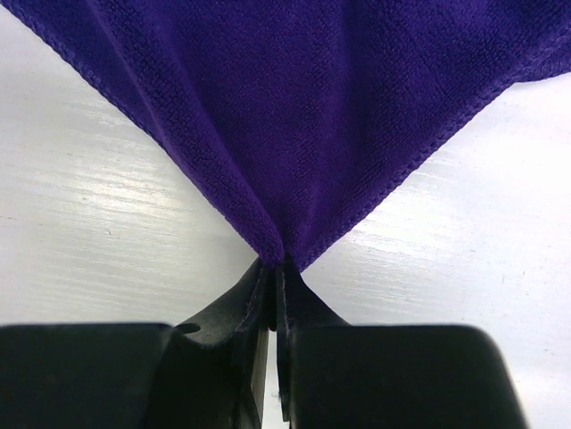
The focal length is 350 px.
Between the point at (188, 118) and the point at (517, 285), the one more in the foreground is the point at (188, 118).
The point at (287, 111) is at a depth of 0.131 m.
Between the point at (320, 22) and the point at (345, 278), the nearer to the camera turns out to be the point at (320, 22).
The point at (94, 39) has a depth from the camera of 0.119 m.
The scene depth at the point at (140, 287) is 0.154 m.
distance from the point at (345, 278) to the point at (188, 118) is roughly 0.095 m
